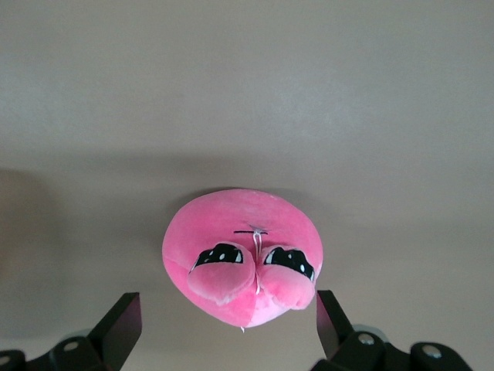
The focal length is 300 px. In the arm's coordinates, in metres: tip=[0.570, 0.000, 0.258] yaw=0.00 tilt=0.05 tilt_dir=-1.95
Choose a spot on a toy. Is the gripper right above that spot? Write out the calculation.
Toy: pixel (242, 251)
Where the gripper would land: (239, 222)
Gap right in the image ~ 0.005 m
Gap up in the image ~ -0.013 m
Image right, in the arm's axes = (cos(yaw), sin(yaw)) = (cos(0.00), sin(0.00)) = (1.000, 0.000)
Image up, in the arm's axes = (-sin(yaw), cos(yaw)) = (0.000, 1.000)
Move = gap right * image right + gap up * image up = 0.005 * (1.000, 0.000) + (-0.013) * (0.000, 1.000) = (0.005, -0.013) m
New position = tip + move = (0.570, 0.000) + (0.005, -0.013) = (0.575, -0.013) m
Length of the move = sqrt(0.005**2 + (-0.013)**2) = 0.014 m
Lined up (within 0.02 m)? 0.014 < 0.02, so yes
